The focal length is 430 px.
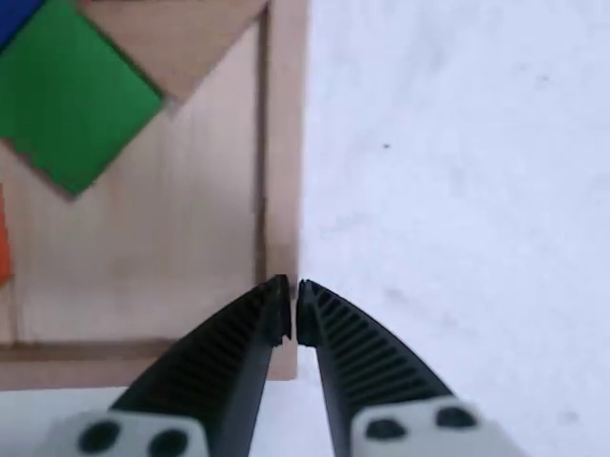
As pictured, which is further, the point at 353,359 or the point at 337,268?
the point at 337,268

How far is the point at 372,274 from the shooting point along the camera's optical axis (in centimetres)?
14.5

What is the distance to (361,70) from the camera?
0.128 metres

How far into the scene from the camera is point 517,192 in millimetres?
139

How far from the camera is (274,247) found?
0.463 feet

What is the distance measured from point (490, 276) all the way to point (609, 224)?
0.043m

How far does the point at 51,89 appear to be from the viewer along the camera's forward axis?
12.1 centimetres

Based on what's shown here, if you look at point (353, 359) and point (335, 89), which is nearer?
point (353, 359)

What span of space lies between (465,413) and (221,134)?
10.0cm

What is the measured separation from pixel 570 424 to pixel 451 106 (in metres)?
0.133

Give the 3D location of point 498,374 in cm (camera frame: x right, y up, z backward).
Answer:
(7.3, -5.6, -15.9)

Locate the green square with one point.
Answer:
[67, 95]

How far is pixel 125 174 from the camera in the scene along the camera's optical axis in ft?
0.444

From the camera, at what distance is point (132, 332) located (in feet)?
0.488

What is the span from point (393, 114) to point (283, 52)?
37 millimetres

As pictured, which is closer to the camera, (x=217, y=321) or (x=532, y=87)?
(x=217, y=321)

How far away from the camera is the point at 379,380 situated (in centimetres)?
8.8

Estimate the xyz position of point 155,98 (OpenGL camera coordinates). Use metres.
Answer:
(-0.041, 0.035, -0.124)
